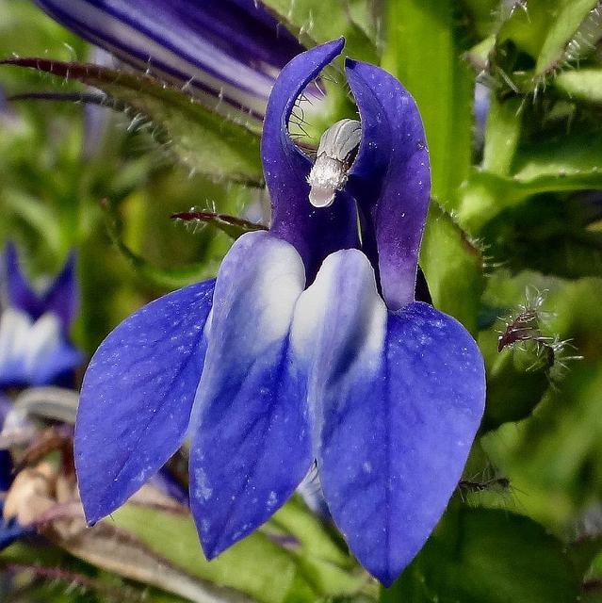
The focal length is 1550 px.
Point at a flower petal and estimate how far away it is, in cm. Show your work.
Pixel: (385, 411)
Endpoints: (363, 255), (402, 569)
Apparent size = √((402 - 363)² + (569 - 255)²) = 316 px
Physical size ≈ 1.4 cm
Depth = focal length · physical size / apparent size = 1550 · 1.4 / 316 = 6.9 cm
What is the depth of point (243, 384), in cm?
7.1
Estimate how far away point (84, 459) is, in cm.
7.2
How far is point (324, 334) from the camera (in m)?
0.072
